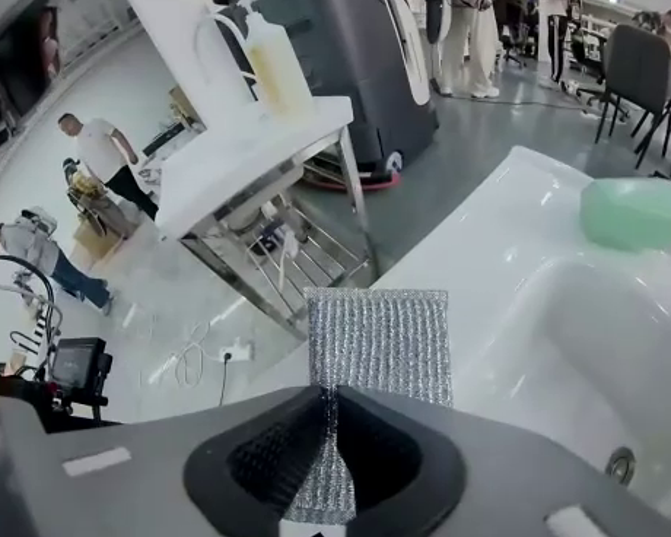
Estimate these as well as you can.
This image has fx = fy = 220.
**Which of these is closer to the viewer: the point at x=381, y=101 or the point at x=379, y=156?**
point at x=381, y=101

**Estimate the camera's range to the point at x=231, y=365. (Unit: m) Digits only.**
1.085

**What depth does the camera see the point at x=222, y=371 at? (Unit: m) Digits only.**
1.076

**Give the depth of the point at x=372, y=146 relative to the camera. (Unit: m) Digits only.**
0.852

